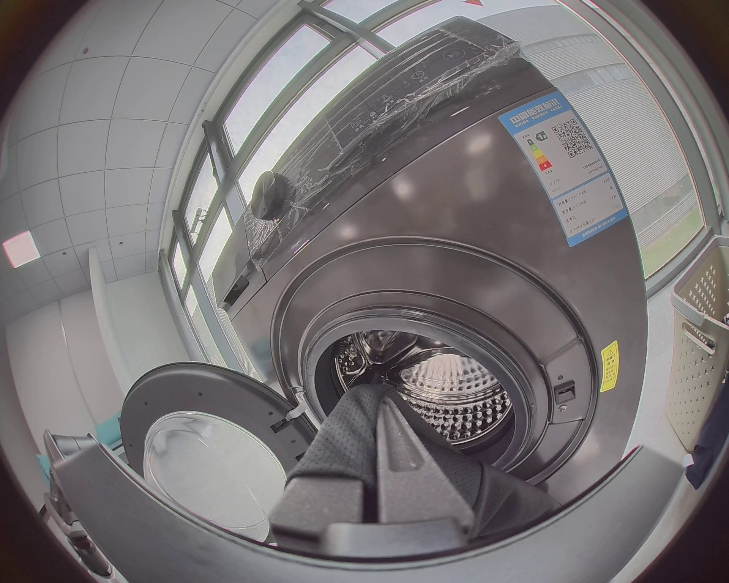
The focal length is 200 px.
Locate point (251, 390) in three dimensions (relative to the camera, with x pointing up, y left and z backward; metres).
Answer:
(-0.170, 0.193, -0.287)

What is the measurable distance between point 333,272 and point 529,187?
0.19 metres

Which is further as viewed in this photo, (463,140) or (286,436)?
(286,436)

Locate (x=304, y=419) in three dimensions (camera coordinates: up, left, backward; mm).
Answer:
(-241, 113, -320)

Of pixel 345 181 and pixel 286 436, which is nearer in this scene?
pixel 345 181

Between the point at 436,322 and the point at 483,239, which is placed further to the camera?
the point at 436,322

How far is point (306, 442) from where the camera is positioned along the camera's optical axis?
0.956 ft

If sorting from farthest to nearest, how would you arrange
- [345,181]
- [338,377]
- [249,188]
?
[249,188] → [338,377] → [345,181]

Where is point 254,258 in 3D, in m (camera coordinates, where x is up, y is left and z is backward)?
(0.045, 0.153, -0.251)

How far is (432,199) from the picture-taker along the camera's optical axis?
14.0 centimetres

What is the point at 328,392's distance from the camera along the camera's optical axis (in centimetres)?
32.8

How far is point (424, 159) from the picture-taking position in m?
0.13

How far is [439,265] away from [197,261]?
301.5cm

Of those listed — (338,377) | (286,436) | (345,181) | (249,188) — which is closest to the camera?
(345,181)

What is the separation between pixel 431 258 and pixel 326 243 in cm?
10.4

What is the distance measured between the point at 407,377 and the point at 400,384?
0.117 ft

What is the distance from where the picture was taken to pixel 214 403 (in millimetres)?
255

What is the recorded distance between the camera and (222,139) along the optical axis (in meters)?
1.35

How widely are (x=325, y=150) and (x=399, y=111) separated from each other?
0.256ft

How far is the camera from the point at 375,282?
19.5 cm

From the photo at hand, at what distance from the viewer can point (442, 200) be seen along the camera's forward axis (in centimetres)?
13.7

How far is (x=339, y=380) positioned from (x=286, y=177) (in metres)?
0.35

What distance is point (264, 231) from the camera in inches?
8.98
